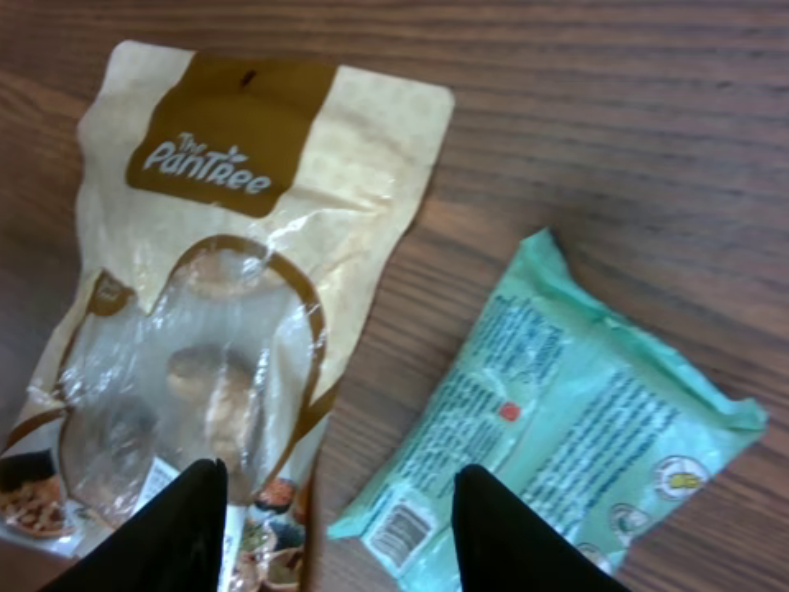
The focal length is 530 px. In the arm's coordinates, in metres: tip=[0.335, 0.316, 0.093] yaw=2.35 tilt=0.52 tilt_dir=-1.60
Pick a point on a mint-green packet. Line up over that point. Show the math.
Mint-green packet: pixel (572, 405)
Going straight down, the gripper lands at: (436, 393)
Gap right in the picture: about 0.040 m
Gap up in the picture: about 0.002 m
Picture right, in the arm's axes = (cos(yaw), sin(yaw)) = (cos(2.35), sin(2.35)) = (-0.703, 0.711)
Picture up, in the arm's axes = (-sin(yaw), cos(yaw)) = (-0.711, -0.703)
Move = gap right * picture right + gap up * picture up = 0.040 * (-0.703, 0.711) + 0.002 * (-0.711, -0.703) = (-0.030, 0.027) m
Goal = tip + move = (0.335, 0.316) + (-0.030, 0.027) = (0.305, 0.343) m
Distance to move = sqrt((-0.030)^2 + 0.027^2) = 0.040 m
Lined up before the move (within 0.02 m)? 0.040 >= 0.02, so no
